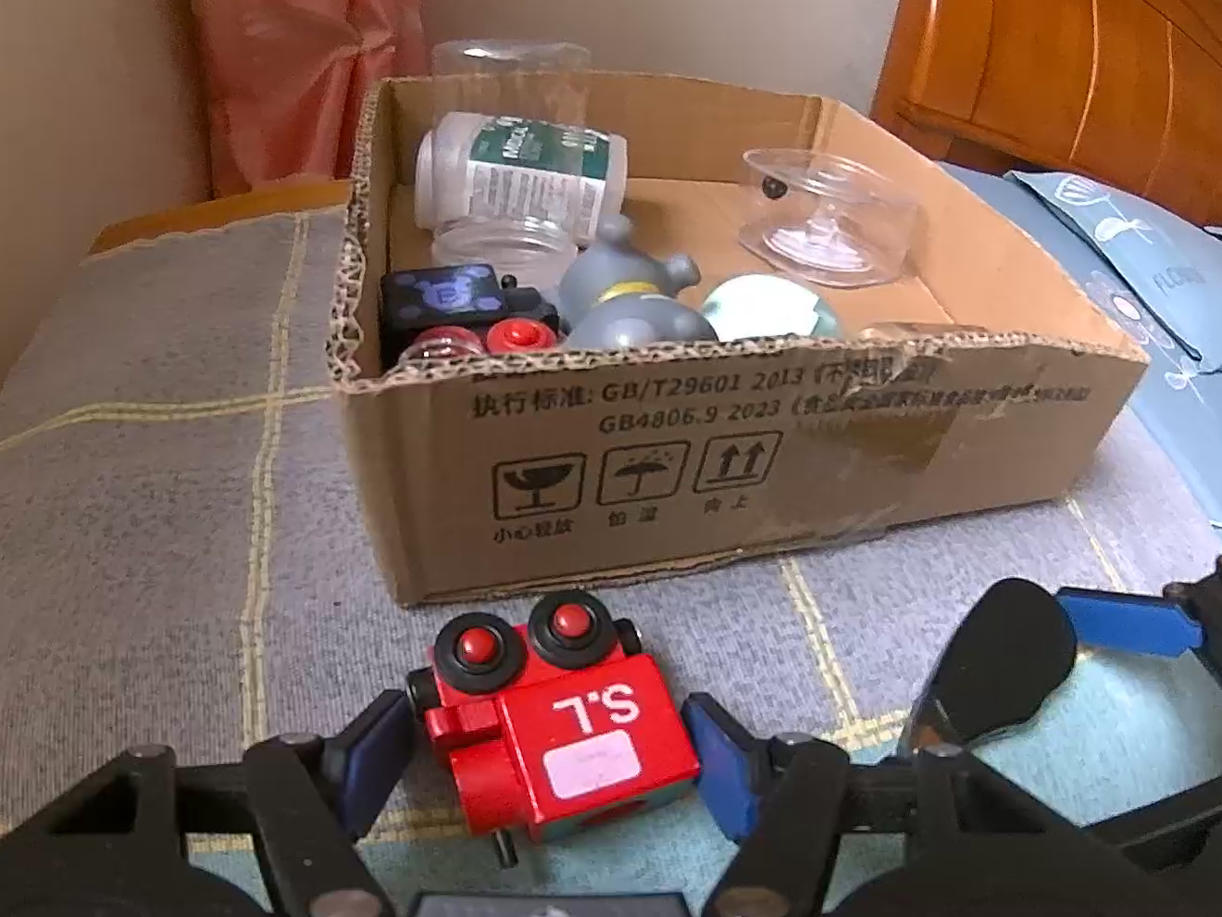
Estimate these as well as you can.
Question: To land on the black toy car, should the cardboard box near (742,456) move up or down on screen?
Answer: up

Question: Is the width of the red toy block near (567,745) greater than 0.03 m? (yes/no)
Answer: yes

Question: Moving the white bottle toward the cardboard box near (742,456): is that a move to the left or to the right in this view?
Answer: right

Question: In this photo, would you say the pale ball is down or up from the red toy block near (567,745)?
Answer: up

